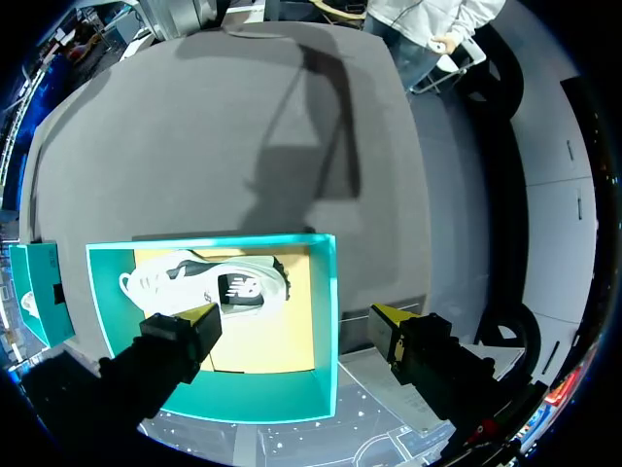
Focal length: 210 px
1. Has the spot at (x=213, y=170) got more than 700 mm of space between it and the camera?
Nope.
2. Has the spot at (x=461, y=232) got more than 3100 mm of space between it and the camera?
Nope.
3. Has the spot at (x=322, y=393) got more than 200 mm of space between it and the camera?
Yep.
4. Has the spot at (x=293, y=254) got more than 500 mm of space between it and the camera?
Nope.
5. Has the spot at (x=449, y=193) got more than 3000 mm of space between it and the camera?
Nope.
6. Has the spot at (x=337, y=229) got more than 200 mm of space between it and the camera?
Yep.
